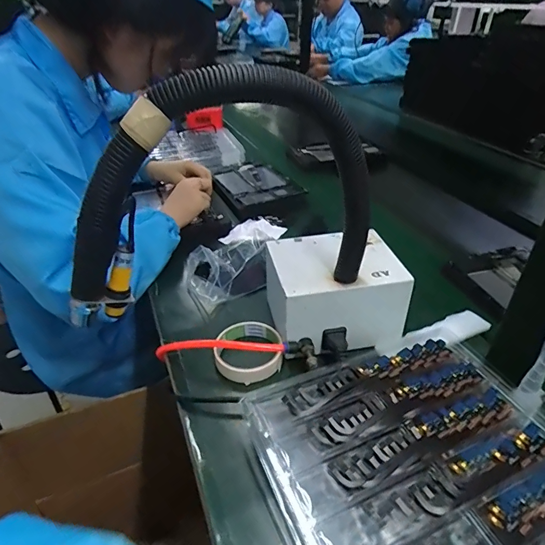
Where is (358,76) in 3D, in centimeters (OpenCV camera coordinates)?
(41.3, -94.5, 195.7)

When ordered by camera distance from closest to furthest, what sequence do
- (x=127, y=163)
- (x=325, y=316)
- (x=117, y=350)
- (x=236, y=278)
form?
(x=127, y=163)
(x=325, y=316)
(x=236, y=278)
(x=117, y=350)

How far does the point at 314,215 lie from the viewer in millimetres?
836

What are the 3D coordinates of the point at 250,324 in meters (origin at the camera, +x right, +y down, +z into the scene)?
(-0.030, 0.070, 0.551)

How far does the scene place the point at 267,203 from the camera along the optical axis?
860 millimetres

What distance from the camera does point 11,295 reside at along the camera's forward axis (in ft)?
2.521

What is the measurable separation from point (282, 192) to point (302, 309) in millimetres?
471

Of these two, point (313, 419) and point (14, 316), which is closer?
point (313, 419)

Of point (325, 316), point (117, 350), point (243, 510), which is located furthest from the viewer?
point (117, 350)

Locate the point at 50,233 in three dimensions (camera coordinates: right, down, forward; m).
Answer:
(-0.303, -0.053, 0.556)

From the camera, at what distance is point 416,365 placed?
45.5 cm

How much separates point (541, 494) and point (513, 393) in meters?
0.119

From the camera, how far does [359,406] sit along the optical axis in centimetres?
40.4

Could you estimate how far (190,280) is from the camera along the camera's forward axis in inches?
26.08

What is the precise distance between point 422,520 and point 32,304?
28.90 inches

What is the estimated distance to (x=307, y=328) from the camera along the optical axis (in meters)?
0.490

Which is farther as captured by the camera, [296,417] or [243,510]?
[296,417]

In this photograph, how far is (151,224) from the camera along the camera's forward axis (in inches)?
26.18

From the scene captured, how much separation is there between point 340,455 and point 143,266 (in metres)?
0.413

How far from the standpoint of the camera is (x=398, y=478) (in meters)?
0.351

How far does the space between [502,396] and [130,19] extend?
2.272 feet

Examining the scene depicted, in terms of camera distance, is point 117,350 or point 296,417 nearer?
point 296,417

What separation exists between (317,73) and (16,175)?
1.852m
